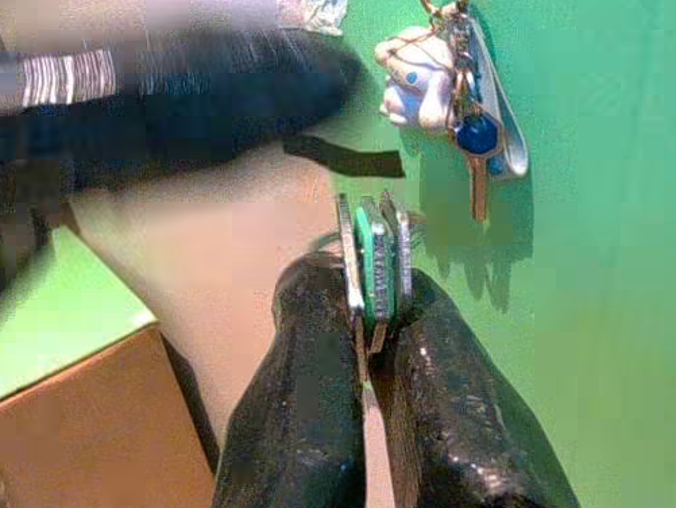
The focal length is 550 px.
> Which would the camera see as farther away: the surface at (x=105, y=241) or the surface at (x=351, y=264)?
Between the surface at (x=105, y=241) and the surface at (x=351, y=264), the greater distance from the camera belongs to the surface at (x=105, y=241).
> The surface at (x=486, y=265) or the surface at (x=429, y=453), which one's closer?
Looking at the surface at (x=429, y=453) and the surface at (x=486, y=265), the camera sits closer to the surface at (x=429, y=453).
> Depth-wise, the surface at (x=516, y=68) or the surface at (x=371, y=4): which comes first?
For the surface at (x=516, y=68) versus the surface at (x=371, y=4), closer to the camera is the surface at (x=516, y=68).
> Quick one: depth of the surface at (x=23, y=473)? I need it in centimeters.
From where the picture was taken, the surface at (x=23, y=473) is about 63.1 cm away.
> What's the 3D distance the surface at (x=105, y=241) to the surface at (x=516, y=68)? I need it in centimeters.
The distance separating the surface at (x=105, y=241) and the surface at (x=516, y=68) is roughly 75.0 cm.
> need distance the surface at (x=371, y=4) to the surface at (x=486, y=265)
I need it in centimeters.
The 3D distance between the surface at (x=371, y=4) and the surface at (x=486, y=265) comes to 12.2 cm.
